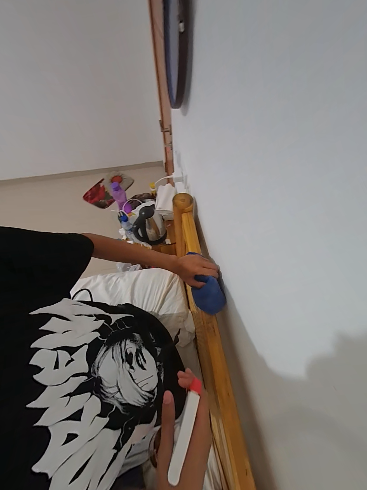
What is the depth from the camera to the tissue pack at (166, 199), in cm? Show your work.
Edge pixels: (167, 183), (163, 215)
True size across the line of sight ≈ 21.3 cm
Apparent size = √((167 - 163)² + (215 - 183)²) = 32 px
Focal length ≈ 170 px
Distance from the camera = focal length · true size / apparent size = 170 · 21.3 / 32 = 113.2 cm
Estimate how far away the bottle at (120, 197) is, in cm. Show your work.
Edge pixels: (114, 181), (126, 213)
True size across the line of sight ≈ 22.3 cm
Apparent size = √((126 - 114)² + (213 - 181)²) = 34 px
Distance from the camera = focal length · true size / apparent size = 170 · 22.3 / 34 = 111.5 cm
